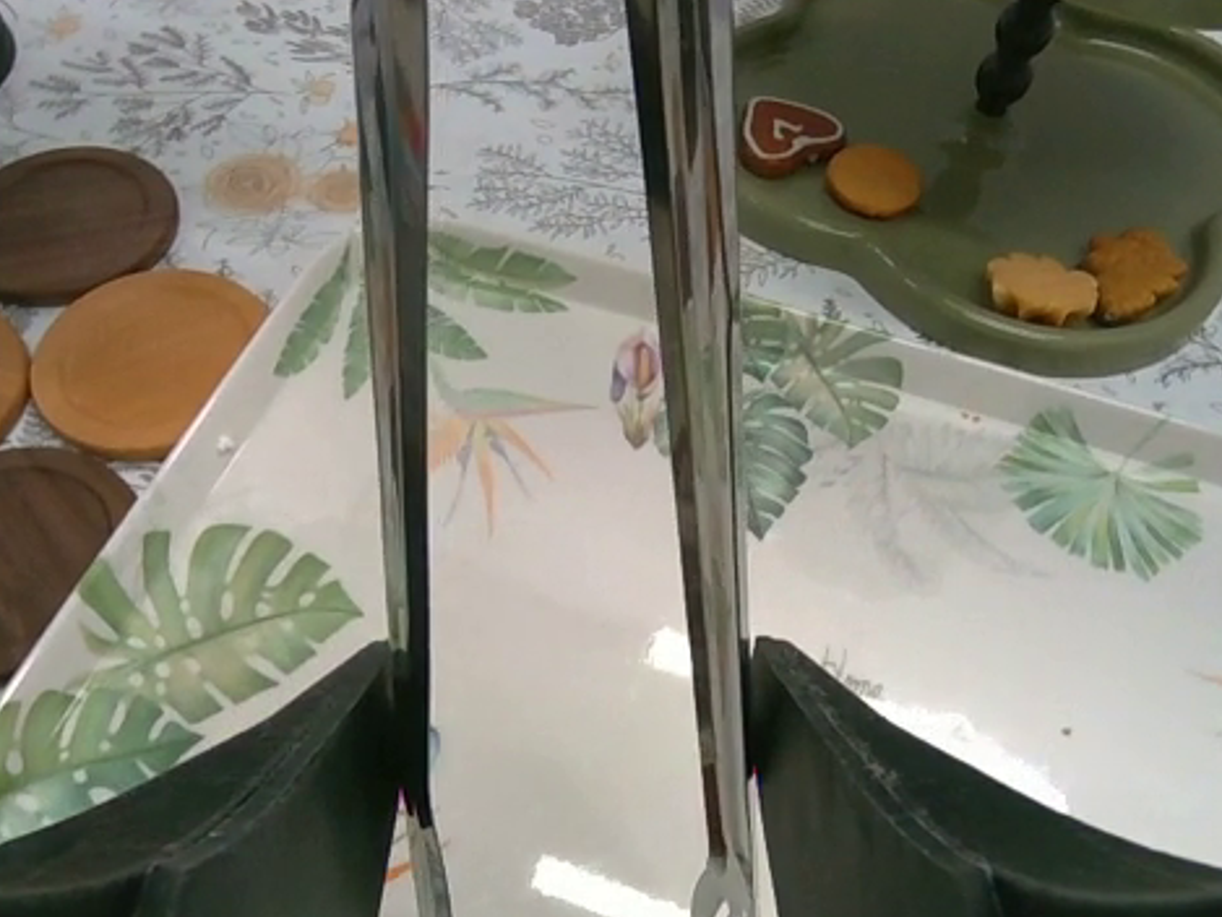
**Question:** How wide is the round brown biscuit located at x=874, y=183, so I know how far to open the claw? In m, please.
**Answer:** Approx. 0.041 m

**Question:** What's the z-distance of the round brown biscuit located at x=874, y=183 from the camera? In m, please.
**Answer:** Approx. 0.440 m

